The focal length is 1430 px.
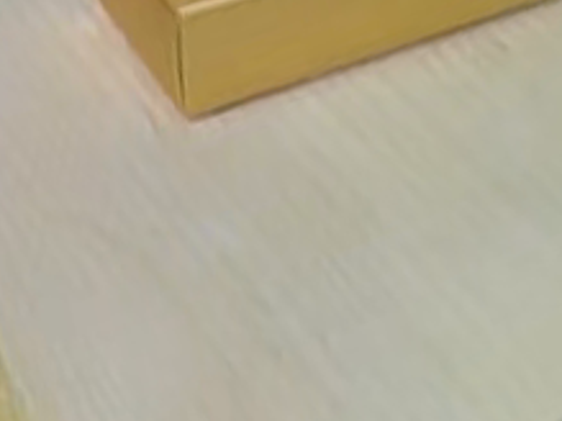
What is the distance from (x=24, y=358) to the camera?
288mm

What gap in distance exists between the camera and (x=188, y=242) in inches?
12.15

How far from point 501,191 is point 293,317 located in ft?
0.201

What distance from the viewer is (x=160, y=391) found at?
0.919 feet

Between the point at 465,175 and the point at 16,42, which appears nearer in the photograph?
the point at 465,175

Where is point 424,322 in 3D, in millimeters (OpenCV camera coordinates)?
(29, 23, 294)

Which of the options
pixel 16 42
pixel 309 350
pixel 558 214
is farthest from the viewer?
pixel 16 42

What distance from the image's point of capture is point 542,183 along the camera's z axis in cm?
32.4

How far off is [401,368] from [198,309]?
43 millimetres

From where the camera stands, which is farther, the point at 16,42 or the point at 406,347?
the point at 16,42

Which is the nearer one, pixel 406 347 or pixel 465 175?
pixel 406 347

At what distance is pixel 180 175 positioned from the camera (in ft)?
1.066

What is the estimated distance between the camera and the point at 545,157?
330mm

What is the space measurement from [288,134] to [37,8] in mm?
88

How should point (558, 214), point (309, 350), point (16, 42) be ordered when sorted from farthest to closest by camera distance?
point (16, 42)
point (558, 214)
point (309, 350)

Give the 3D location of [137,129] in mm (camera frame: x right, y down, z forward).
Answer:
(-33, -19, 332)

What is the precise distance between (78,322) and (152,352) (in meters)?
0.018

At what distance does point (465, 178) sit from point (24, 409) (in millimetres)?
112

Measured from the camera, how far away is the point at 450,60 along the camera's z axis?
0.358 m

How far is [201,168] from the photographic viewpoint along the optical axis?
1.069 ft

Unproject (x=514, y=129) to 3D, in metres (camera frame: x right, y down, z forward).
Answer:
(0.055, -0.019, 0.338)

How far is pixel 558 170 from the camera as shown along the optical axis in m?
0.326

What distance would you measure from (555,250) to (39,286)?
4.34 inches
